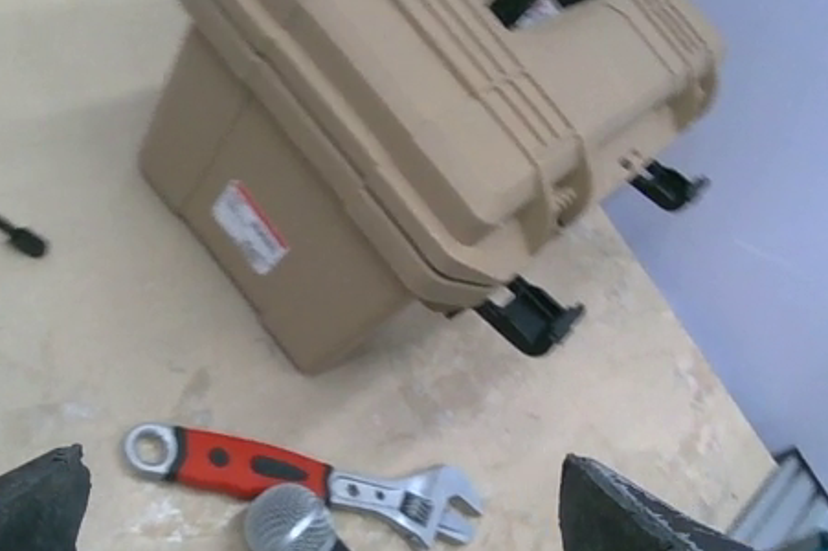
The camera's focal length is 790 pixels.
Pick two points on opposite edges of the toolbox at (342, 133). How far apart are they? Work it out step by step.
Actual size ≈ 39.5 cm
Edges: (147, 133), (680, 133)
Size in pixels = 680 - 147 = 533 px
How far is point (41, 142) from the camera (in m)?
0.525
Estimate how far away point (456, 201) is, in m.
0.391
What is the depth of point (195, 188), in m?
0.521
